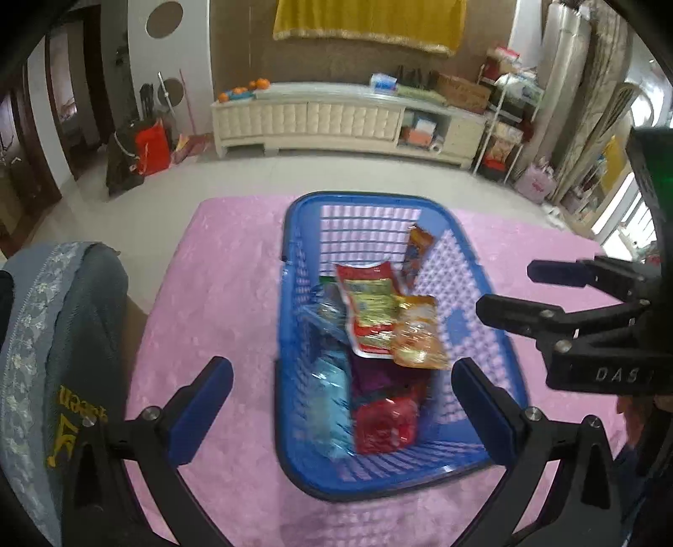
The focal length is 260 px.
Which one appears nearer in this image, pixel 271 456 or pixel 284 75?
pixel 271 456

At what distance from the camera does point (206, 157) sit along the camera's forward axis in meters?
1.352

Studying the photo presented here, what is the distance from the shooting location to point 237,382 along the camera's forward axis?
0.810 feet

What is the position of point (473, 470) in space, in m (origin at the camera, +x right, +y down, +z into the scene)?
(0.080, 0.112, 0.107)

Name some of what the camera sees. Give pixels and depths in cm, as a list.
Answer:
- blue plastic basket (290, 236): 21.3 cm
- orange packet (417, 333): 22.7 cm
- pink tablecloth (219, 274): 33.0 cm
- long white cabinet (337, 118): 123.8 cm

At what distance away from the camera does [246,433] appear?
214 mm

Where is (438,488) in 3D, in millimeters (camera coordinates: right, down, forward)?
(97, 201, 178)

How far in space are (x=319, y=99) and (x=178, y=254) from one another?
4.042ft

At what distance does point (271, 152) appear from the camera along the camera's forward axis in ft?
4.484

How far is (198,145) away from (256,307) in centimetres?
176.2

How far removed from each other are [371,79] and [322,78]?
318 mm

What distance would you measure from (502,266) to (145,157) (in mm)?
1811

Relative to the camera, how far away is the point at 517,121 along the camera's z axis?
43.91 inches

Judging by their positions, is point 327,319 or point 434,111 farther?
point 434,111

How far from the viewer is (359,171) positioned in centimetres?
131.3

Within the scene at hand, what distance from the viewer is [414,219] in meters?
0.276

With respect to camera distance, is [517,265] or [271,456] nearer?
[271,456]

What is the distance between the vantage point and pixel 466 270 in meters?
0.225
